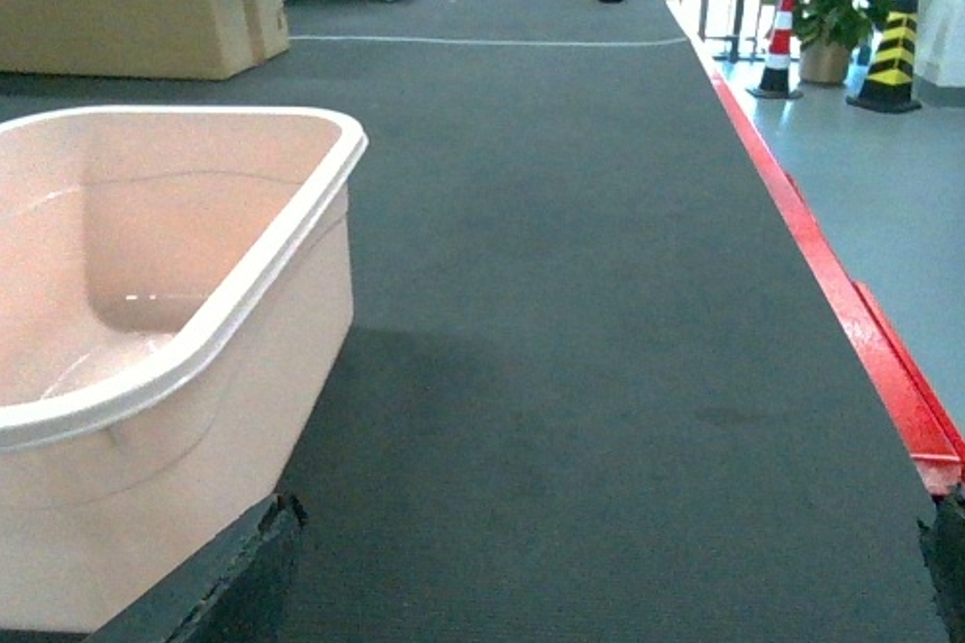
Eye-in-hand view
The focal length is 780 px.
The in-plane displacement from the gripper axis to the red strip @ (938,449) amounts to 22.0 centimetres to the right and 21.3 centimetres down.
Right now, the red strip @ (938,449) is 42.1 centimetres from the gripper tips.
